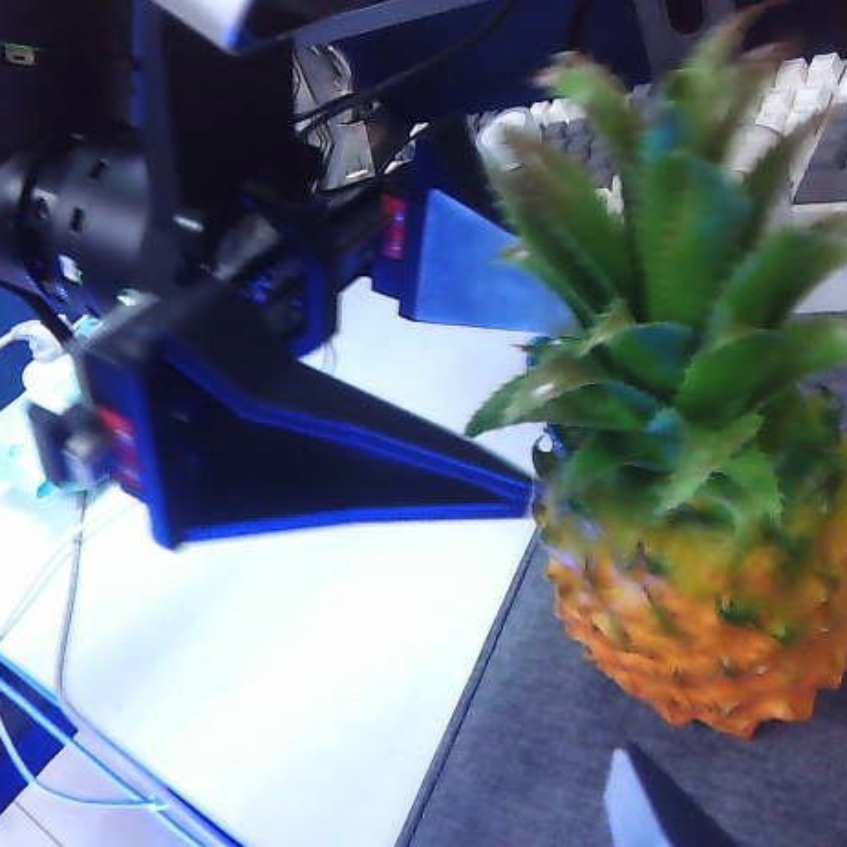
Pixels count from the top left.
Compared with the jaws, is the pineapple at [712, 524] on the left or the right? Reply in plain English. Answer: To grasp the pineapple at [712, 524], the jaws have to slide right.
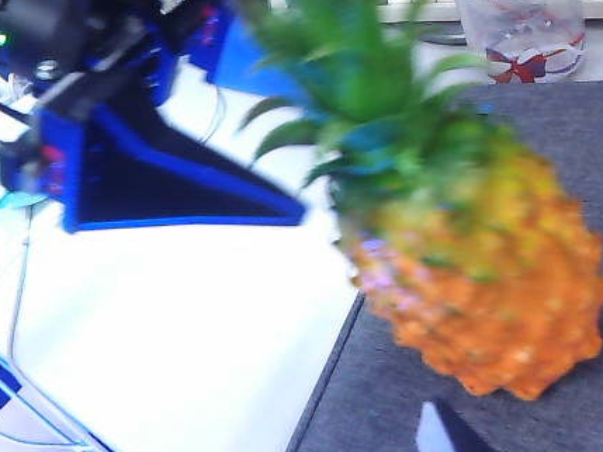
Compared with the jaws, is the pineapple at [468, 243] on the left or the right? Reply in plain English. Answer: To grasp the pineapple at [468, 243], the jaws have to slide right.
